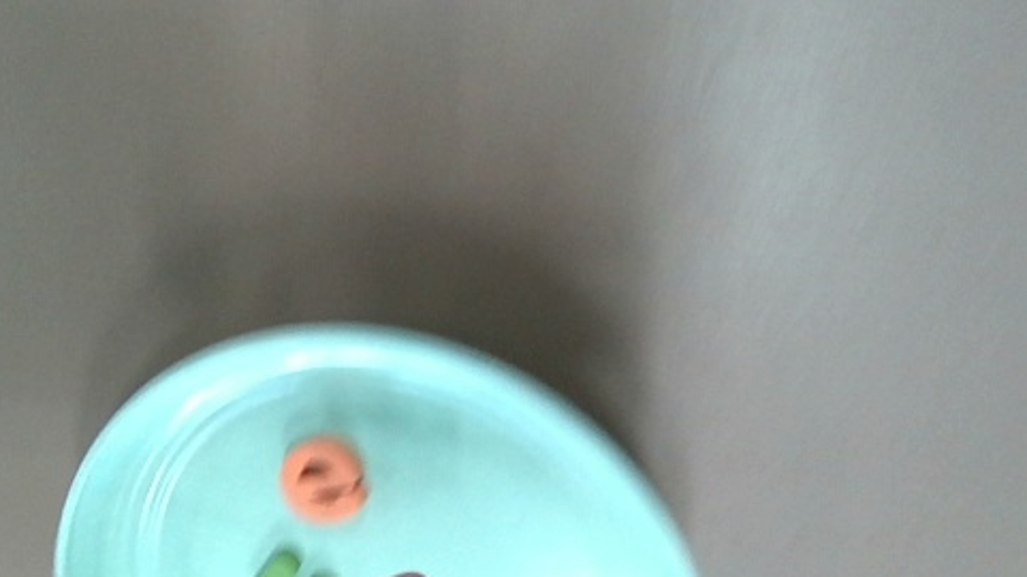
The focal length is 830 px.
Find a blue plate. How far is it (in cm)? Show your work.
Pixel: (541, 537)
Edges: (58, 541), (684, 550)
Span in pixels = sqrt((684 - 58)^2 + (550 - 541)^2) = 626 px
Physical span: about 18.5 cm
Depth = focal length * physical span / span in pixels = 830 * 18.5 / 626 = 24.5 cm
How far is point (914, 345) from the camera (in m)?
0.22
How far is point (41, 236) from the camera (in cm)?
25.4
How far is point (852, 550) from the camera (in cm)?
23.6
